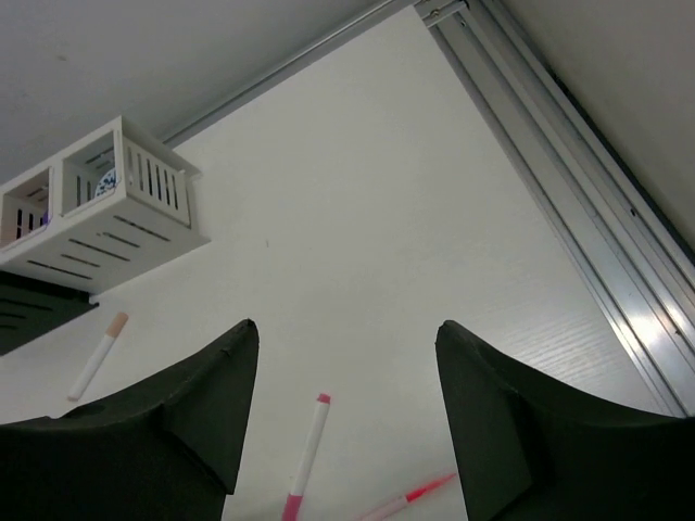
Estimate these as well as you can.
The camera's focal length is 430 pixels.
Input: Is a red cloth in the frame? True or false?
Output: false
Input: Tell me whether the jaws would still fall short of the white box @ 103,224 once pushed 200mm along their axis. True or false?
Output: true
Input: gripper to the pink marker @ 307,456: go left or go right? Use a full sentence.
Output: Horizontally, the pink marker @ 307,456 is offset from the gripper to the left.
